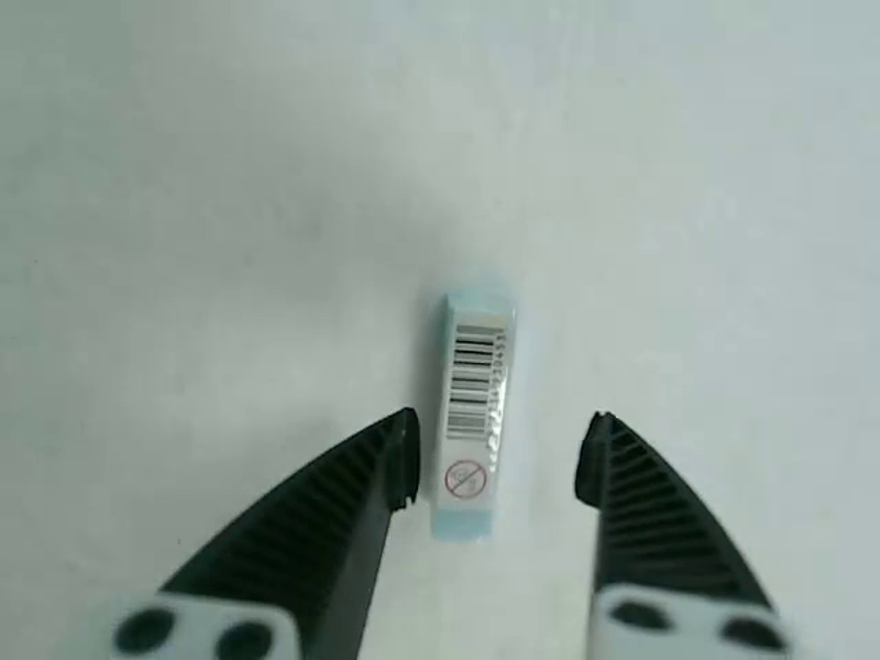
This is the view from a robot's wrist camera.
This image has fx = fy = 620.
Can you tell how far the small barcoded box is from the camera? Answer: 16.2 cm
Tell me how wide the small barcoded box is. Answer: 1.7 cm
From the image, estimate how long the small barcoded box really is. Answer: 6.8 cm
